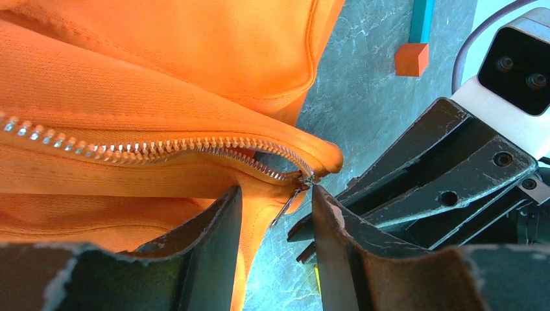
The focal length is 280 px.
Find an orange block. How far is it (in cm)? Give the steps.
Pixel: (413, 53)
Edges: (394, 59), (428, 59)
Size in pixels = 428 - 394 = 34 px
Real size ~ 3.4 cm
Depth = focal length * real size / size in pixels = 280 * 3.4 / 34 = 28.0 cm
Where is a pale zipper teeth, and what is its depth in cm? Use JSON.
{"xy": [152, 152], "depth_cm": 9.6}
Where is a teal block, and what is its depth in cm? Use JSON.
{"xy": [425, 12], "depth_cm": 29.0}
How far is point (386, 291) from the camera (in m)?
0.052
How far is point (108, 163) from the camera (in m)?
0.095
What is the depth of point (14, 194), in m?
0.095
